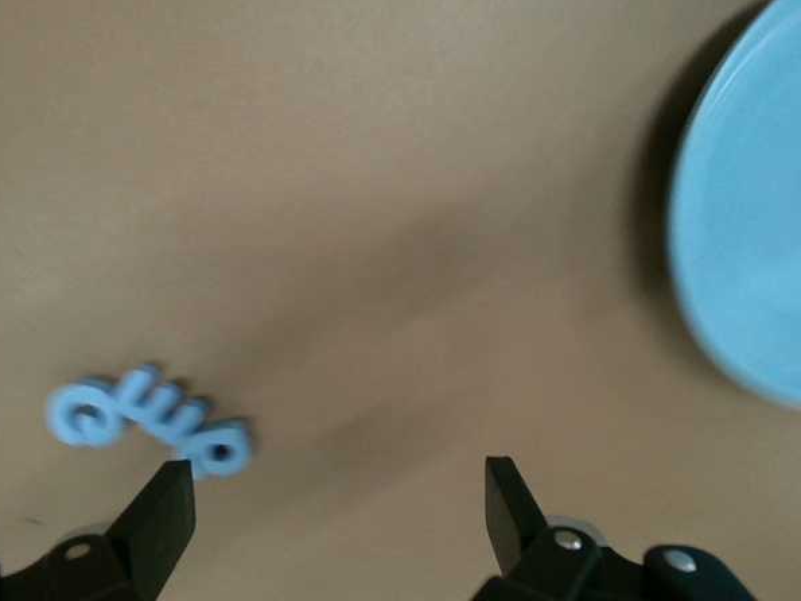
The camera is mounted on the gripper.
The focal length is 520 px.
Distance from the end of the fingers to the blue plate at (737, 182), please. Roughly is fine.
About 21 centimetres straight-line.

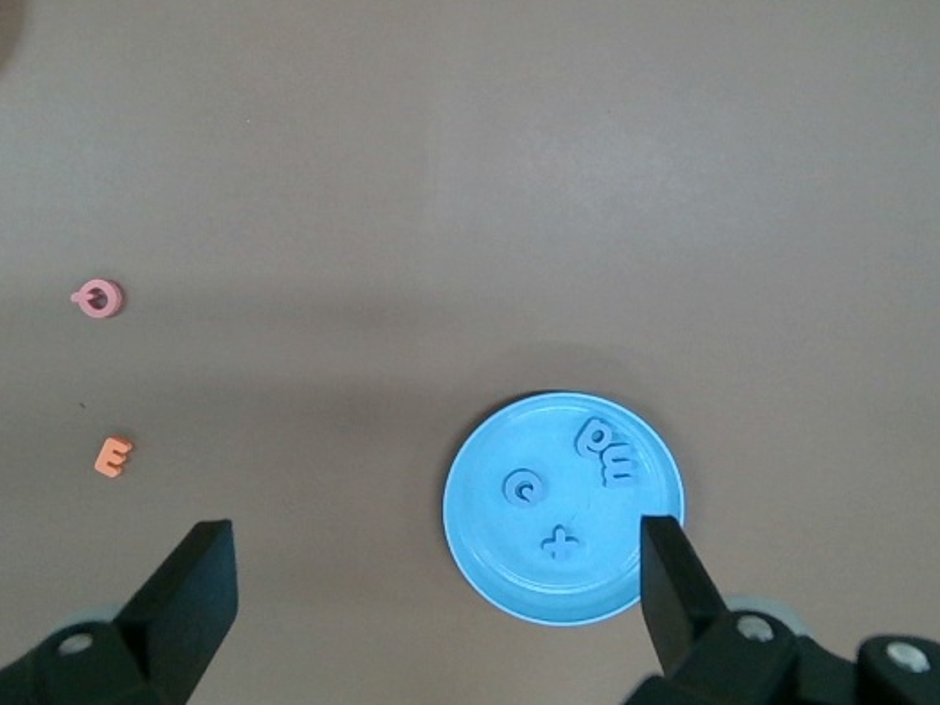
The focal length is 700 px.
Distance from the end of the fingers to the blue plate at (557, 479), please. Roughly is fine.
About 44 centimetres straight-line.

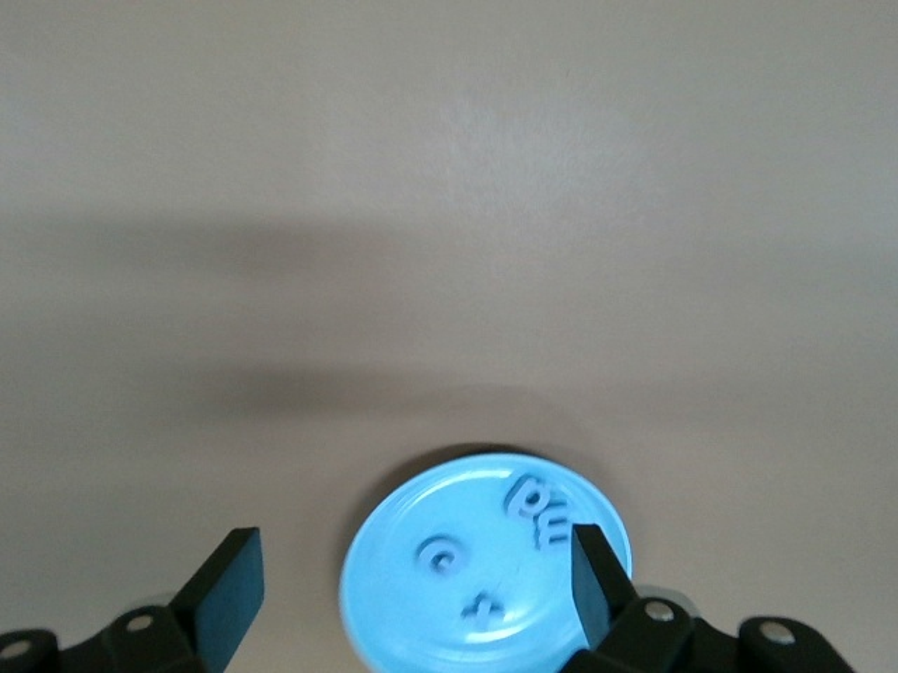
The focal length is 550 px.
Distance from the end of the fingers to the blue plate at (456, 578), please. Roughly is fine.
About 25 centimetres straight-line.

